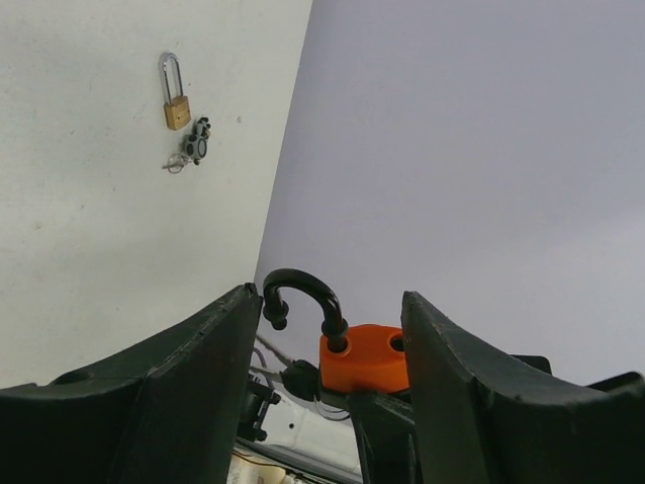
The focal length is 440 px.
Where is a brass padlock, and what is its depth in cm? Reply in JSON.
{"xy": [176, 108], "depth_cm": 44.3}
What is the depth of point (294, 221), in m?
0.844
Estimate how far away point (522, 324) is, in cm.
79.5
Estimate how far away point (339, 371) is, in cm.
18.0
